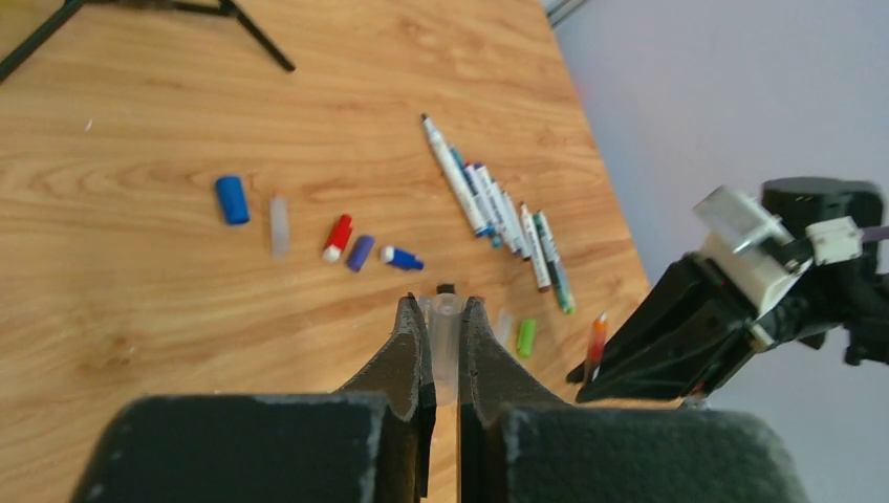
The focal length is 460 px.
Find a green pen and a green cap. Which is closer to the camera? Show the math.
Green pen: at (547, 243), depth ≈ 54.3 cm
Green cap: at (528, 324), depth ≈ 47.1 cm
Compare the depths: 47.1 < 54.3
Closer to the camera: green cap
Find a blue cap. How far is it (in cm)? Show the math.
Location: (230, 189)
Edge pixels: (225, 176), (239, 224)
Span in the image = √((239 - 225)² + (224 - 176)²) = 50 px
Actual span ≈ 3.3 cm
Distance = focal length · actual span / span in the image = 460 · 3.3 / 50 = 30.4 cm
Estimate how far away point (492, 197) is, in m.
0.495
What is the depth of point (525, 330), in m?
0.466
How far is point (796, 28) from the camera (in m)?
0.607
